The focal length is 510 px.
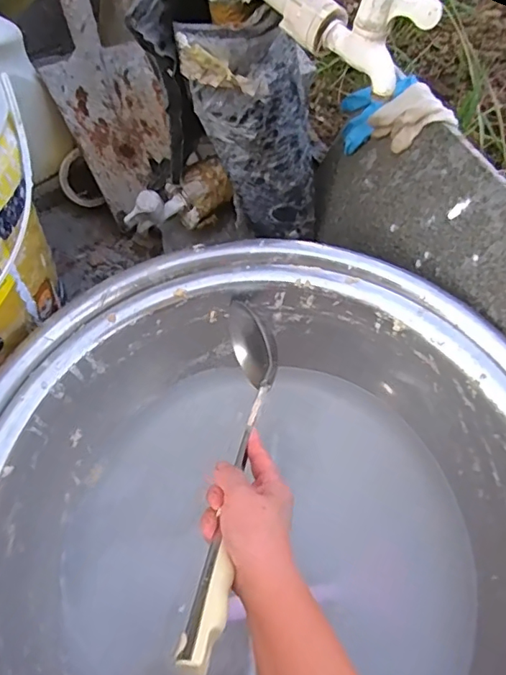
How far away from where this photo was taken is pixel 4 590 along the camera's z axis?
0.48 m

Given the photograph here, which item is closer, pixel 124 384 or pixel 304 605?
pixel 304 605

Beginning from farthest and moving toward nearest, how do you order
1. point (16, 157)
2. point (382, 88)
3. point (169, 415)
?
1. point (169, 415)
2. point (16, 157)
3. point (382, 88)

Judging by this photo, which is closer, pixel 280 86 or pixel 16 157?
pixel 16 157

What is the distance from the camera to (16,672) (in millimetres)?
458

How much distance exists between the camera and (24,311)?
1.822 ft

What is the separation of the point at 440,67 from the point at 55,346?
0.80 m

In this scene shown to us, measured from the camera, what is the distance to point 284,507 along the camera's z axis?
407 mm

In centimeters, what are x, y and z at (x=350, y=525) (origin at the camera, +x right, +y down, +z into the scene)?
(11.2, 21.6, 60.1)

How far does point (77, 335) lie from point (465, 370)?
16.38 inches

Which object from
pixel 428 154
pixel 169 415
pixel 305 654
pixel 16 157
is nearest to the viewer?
pixel 305 654

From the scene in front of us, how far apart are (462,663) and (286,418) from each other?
12.02 inches

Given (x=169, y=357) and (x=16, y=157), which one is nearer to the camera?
(x=16, y=157)

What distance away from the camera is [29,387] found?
1.724 ft

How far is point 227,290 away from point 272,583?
0.33m

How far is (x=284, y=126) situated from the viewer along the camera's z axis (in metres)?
0.57

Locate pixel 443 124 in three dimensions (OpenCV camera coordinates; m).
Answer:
(0.216, -0.241, 0.570)

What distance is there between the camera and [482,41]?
925 millimetres

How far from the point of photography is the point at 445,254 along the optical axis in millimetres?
598

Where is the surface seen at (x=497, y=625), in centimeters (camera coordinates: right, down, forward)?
(24.0, 28.3, 52.0)

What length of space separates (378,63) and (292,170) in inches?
9.75

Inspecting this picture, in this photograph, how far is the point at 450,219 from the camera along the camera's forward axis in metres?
0.59

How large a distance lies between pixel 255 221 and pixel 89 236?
0.31 metres
